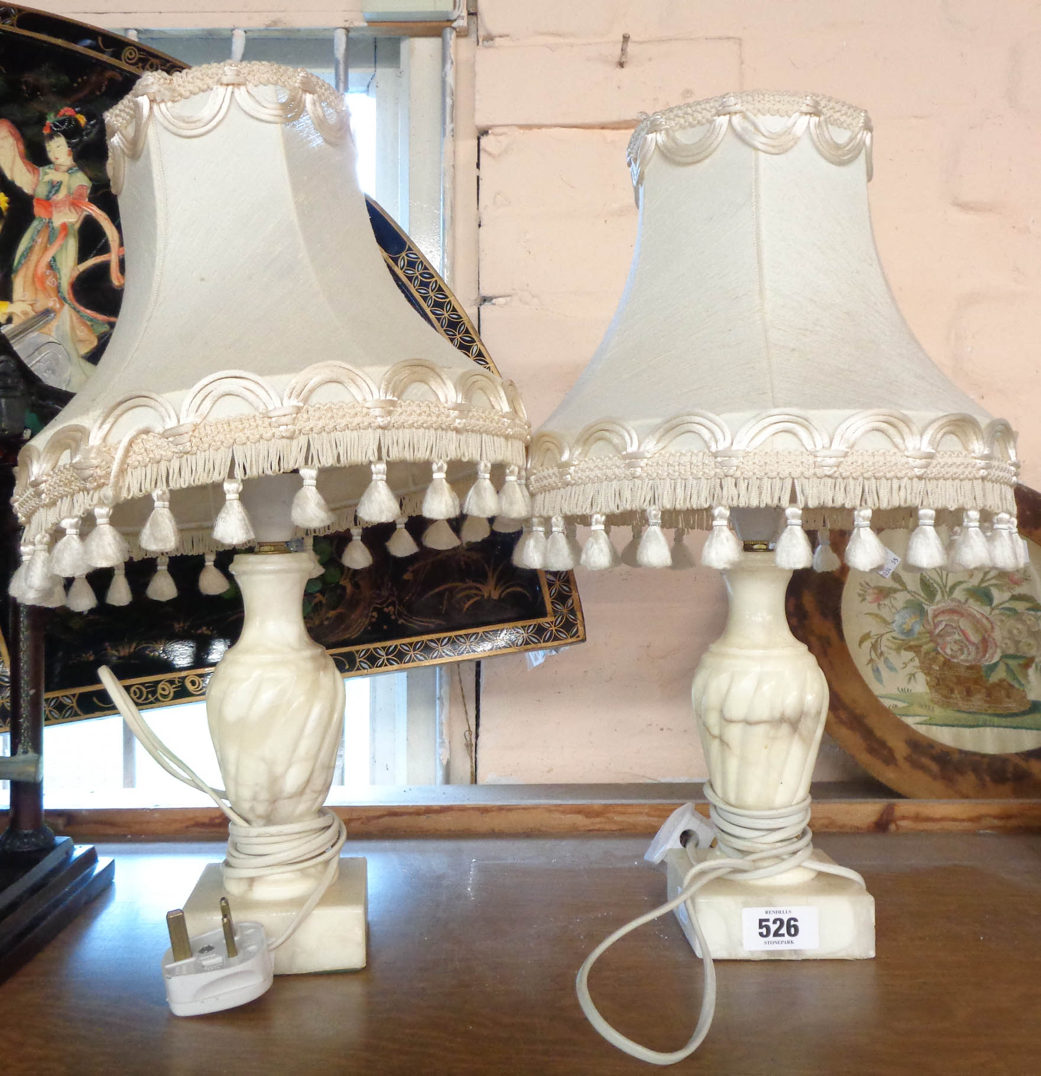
From the camera, how far is pixel (911, 742)? (Unit: centimetres) No need to be exact. Write numbers in words. Eighty-five centimetres.
Is it more than 30 centimetres from the camera to the small white price tag seen at (780, 929)? Yes.
What's the as-the-crow-flies distance from the uk plug seen at (216, 965) to pixel (220, 315)? (Unit: centimetres) No need to be exact. Write numbers in words. Twenty-nine centimetres.
What's the depth to the white power cable seen at (743, 859)? (Unit: centimetres) No need to be exact. Write numbers in words. Sixty-four centimetres.
